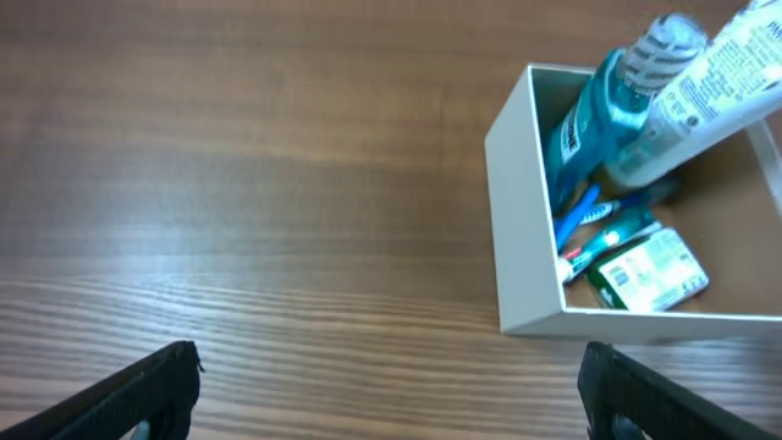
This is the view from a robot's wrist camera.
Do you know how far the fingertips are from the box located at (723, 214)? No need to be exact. 0.36 meters
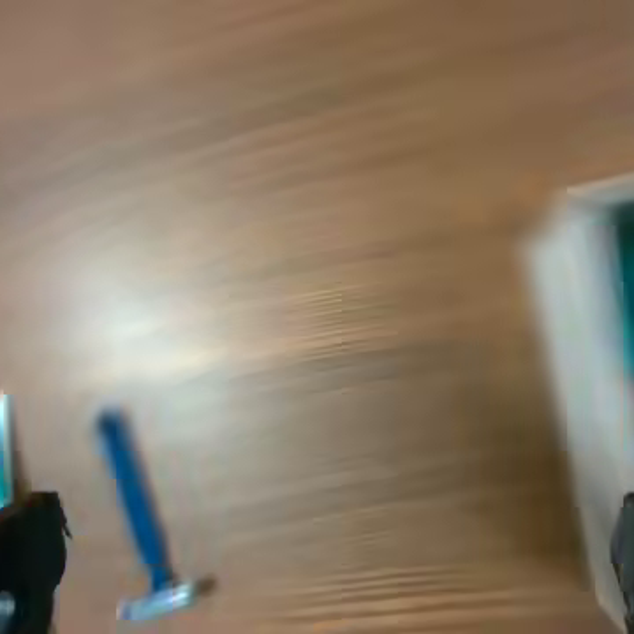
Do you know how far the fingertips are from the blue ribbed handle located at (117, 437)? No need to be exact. 0.27 meters
